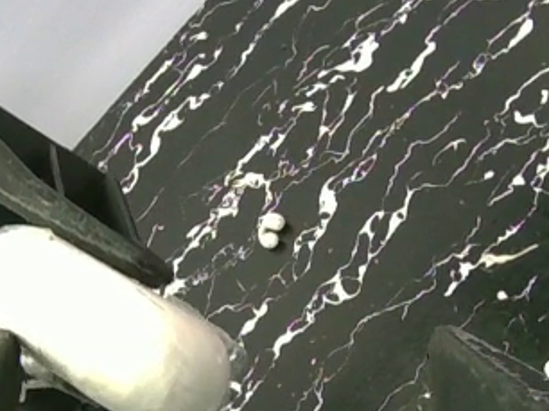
What's the spatial distance between point (388, 343) and point (316, 223), in inches? Round it. Digits only. 5
Tell me if point (316, 223) is farther away than point (117, 399). True or false? True
Which one's nearer, point (388, 343) or point (499, 367)? point (499, 367)
What's the distance to point (492, 160) from the camera position, in inches? Round it. Digits only. 20
Quick one: depth of point (17, 194), in inches? Round it. Digits only. 7
how far point (499, 367) from point (117, 399)
Measure in inches. Round it. Digits only. 3
